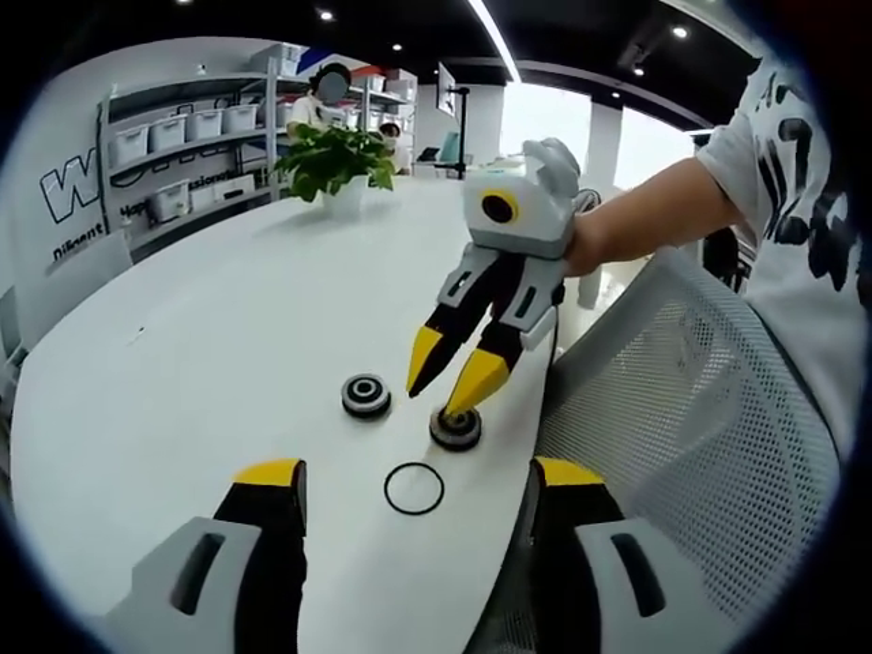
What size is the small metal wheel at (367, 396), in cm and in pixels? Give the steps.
True size ≈ 4.1 cm
Opposite edges: (342, 396), (390, 396)
Apparent size = 390 − 342 = 48 px
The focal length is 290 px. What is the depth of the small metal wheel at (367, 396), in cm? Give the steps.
Depth = focal length × true size / apparent size = 290 × 4.1 / 48 = 24.8 cm
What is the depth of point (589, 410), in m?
0.23
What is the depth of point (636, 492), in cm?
13.6
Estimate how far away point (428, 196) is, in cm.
109.9
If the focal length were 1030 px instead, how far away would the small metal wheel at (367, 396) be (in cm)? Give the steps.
Depth = focal length × true size / apparent size = 1030 × 4.1 / 48 = 88.0 cm
